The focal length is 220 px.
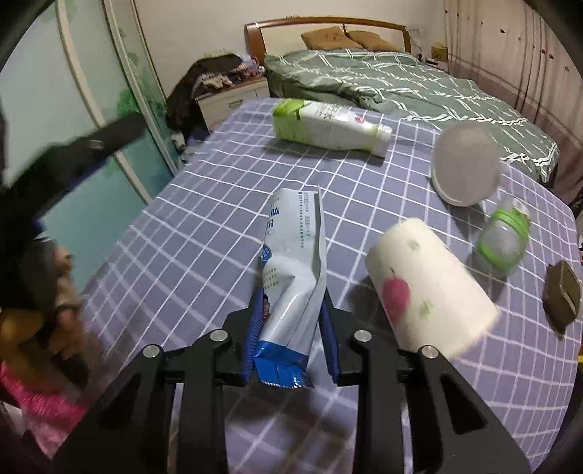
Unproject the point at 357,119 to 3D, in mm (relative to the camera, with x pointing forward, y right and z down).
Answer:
(234, 83, -143)

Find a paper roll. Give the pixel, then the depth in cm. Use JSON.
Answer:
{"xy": [430, 288], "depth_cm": 9.5}

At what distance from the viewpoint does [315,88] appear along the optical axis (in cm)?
102.3

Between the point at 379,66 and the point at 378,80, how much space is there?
0.494 metres

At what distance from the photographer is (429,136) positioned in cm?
24.2

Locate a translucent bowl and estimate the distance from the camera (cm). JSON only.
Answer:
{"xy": [466, 164], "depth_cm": 16.4}

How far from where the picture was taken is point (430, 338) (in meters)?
0.083

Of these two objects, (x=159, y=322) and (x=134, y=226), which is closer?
(x=159, y=322)

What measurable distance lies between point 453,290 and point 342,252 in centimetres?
10.2

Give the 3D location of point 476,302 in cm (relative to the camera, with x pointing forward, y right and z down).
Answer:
(8.1, 9.5, 3.3)

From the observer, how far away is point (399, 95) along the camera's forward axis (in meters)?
0.810

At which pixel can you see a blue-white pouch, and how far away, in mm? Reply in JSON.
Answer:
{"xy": [292, 263], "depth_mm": 116}

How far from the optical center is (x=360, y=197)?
0.705 ft

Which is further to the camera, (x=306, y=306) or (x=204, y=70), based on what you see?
(x=204, y=70)

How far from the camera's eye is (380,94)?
2.645 ft

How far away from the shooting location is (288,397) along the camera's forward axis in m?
0.120

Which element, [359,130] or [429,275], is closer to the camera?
[429,275]

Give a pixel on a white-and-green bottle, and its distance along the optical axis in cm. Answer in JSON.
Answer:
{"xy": [328, 126], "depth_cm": 24.0}

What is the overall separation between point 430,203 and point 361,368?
0.658ft

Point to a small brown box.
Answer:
(561, 292)

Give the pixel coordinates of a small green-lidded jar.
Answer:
(505, 237)

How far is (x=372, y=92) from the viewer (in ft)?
2.649

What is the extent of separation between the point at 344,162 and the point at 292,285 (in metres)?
0.193
